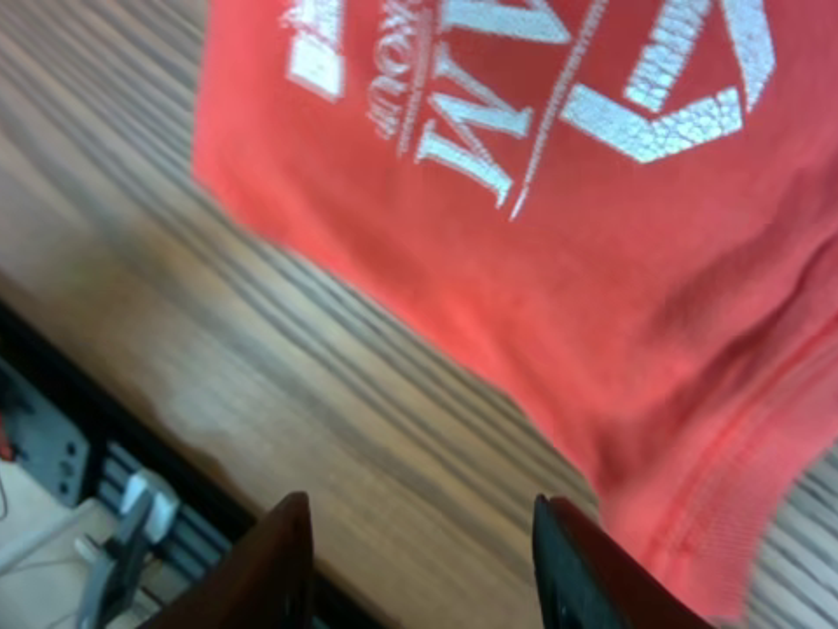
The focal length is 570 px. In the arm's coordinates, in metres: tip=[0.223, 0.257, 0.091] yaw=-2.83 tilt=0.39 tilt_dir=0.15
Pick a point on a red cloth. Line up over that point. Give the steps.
Red cloth: pixel (653, 193)
Going straight down, the gripper lands at: (551, 324)
Gap right in the image ≈ 0.024 m
Gap up in the image ≈ 0.042 m
Image right, in the arm's axes = (cos(yaw), sin(yaw)) = (cos(-2.83), sin(-2.83)) = (-0.952, -0.307)
Image up, in the arm's axes = (-sin(yaw), cos(yaw)) = (0.307, -0.952)
Move = gap right * image right + gap up * image up = 0.024 * (-0.952, -0.307) + 0.042 * (0.307, -0.952) = (-0.010, -0.047) m
Target = tip + move = (0.223, 0.257) + (-0.010, -0.047) = (0.213, 0.210) m
Distance to move = sqrt((-0.010)^2 + (-0.047)^2) = 0.048 m
Lined up already (within 0.02 m)? 0.048 >= 0.02, so no
